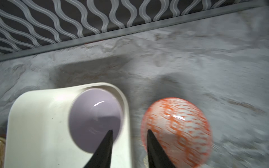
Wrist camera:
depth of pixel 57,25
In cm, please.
27.0 centimeters
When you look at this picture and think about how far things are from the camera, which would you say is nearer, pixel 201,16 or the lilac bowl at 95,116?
The lilac bowl at 95,116
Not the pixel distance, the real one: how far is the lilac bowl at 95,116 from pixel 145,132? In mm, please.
114 millimeters
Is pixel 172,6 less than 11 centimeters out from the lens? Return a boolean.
False
